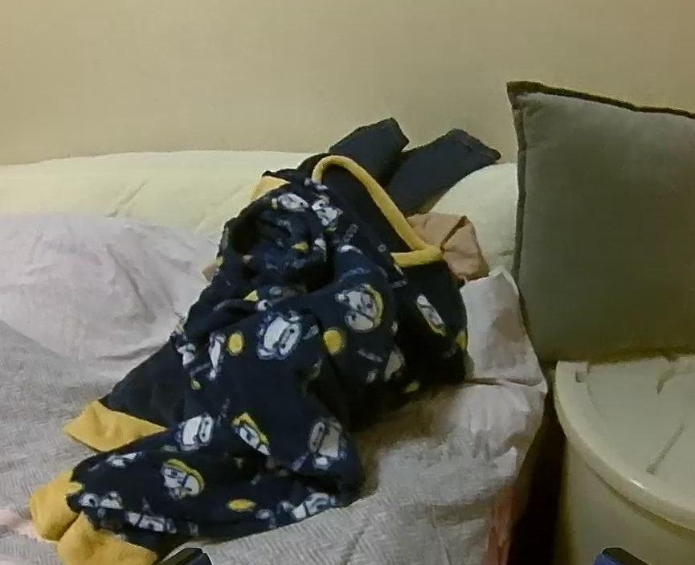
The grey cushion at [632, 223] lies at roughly 78 cm from the camera.
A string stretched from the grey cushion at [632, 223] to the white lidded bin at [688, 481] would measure 37 cm.
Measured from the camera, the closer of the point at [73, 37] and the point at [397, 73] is the point at [397, 73].
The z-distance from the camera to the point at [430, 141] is 102 cm.
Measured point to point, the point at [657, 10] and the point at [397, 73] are 45 cm apart.
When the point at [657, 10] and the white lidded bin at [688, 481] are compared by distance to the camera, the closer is the white lidded bin at [688, 481].
